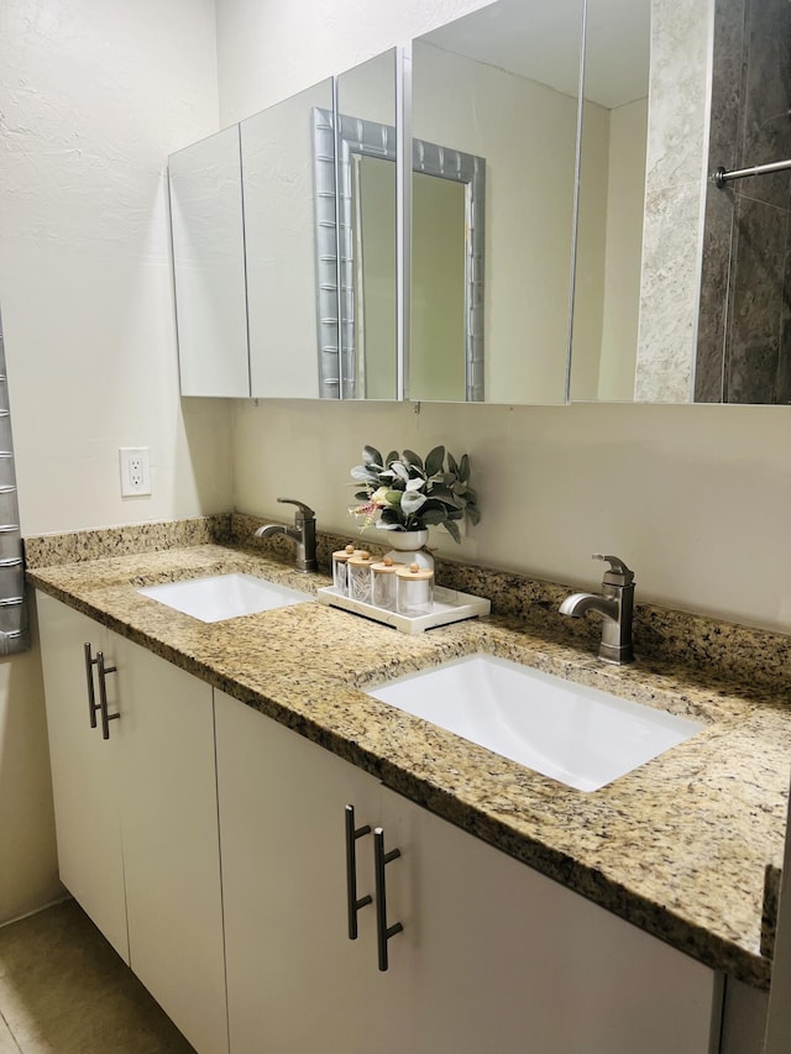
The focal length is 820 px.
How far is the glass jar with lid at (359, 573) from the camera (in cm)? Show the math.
Edges: (359, 550), (360, 602)
Physical size ≈ 10.3 cm
Apparent size = sqrt((360 - 359)^2 + (602 - 550)^2) = 52 px
Depth = focal length * physical size / apparent size = 820 * 10.3 / 52 = 162.4 cm
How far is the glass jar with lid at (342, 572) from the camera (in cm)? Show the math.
Edges: (351, 543), (338, 592)
Physical size ≈ 10.3 cm
Apparent size = sqrt((351 - 338)^2 + (592 - 543)^2) = 51 px
Depth = focal length * physical size / apparent size = 820 * 10.3 / 51 = 165.6 cm
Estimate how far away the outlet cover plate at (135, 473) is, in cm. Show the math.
Edges: (134, 447), (137, 498)
Physical size ≈ 13.3 cm
Apparent size = sqrt((137 - 134)^2 + (498 - 447)^2) = 51 px
Depth = focal length * physical size / apparent size = 820 * 13.3 / 51 = 213.8 cm
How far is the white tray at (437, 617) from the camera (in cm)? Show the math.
Edges: (319, 601), (490, 602)
Physical size ≈ 32.7 cm
Apparent size = sqrt((490 - 319)^2 + (602 - 601)^2) = 171 px
Depth = focal length * physical size / apparent size = 820 * 32.7 / 171 = 156.8 cm
